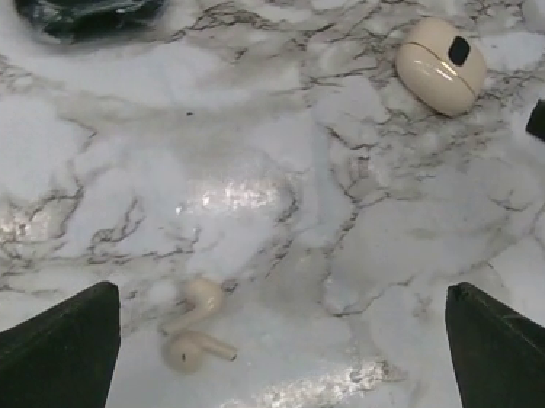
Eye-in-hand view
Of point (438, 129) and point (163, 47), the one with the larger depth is point (438, 129).
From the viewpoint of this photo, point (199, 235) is 274 mm away.
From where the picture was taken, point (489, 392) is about 110 mm away.
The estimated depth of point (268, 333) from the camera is 279 mm.
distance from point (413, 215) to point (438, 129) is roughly 55 mm
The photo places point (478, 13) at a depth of 352 mm.
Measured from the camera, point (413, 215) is 316 mm away.
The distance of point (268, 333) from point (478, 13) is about 237 mm.
